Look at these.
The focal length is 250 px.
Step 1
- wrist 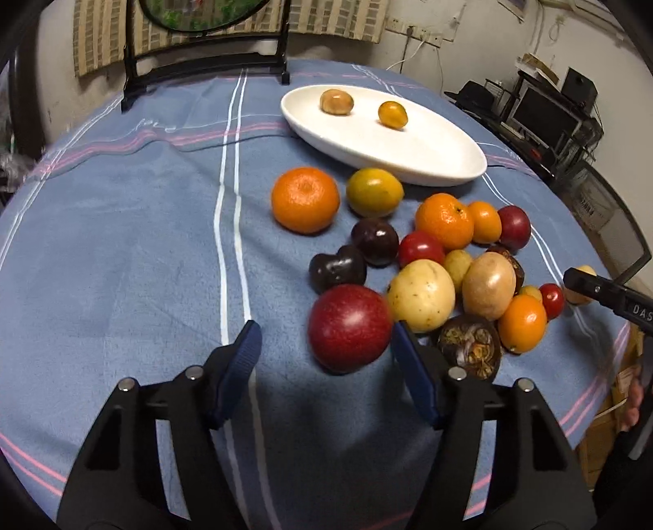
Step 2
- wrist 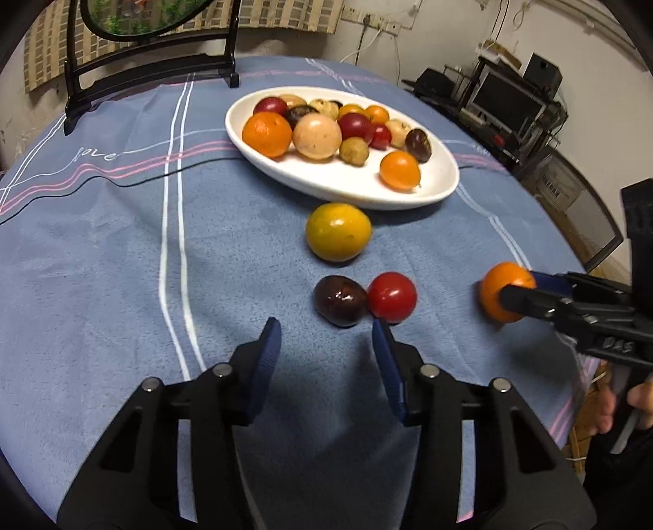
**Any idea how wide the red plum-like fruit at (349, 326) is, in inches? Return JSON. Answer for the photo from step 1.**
{"answer_in": 1.5}

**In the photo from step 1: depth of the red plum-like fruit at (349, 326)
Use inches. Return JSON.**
{"answer_in": 3.8}

